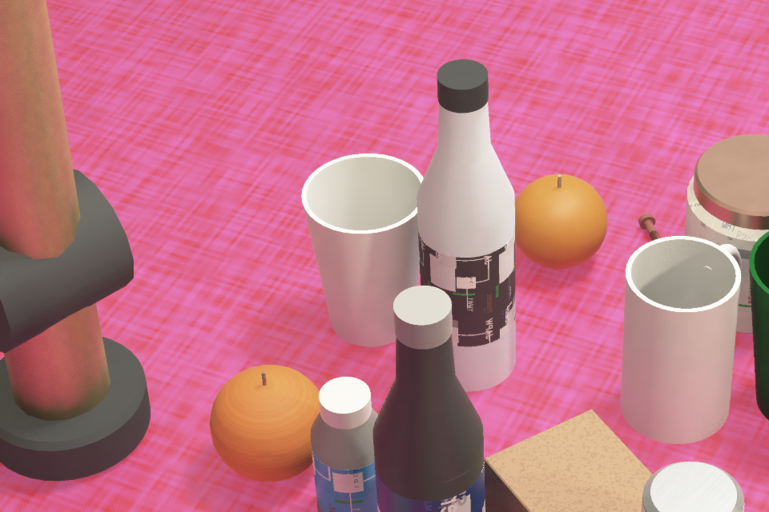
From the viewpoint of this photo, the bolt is 146 cm away.
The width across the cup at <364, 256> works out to 7 cm.
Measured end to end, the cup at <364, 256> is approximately 13 cm.
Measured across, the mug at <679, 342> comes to 7 cm.
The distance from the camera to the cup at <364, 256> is 133 cm.
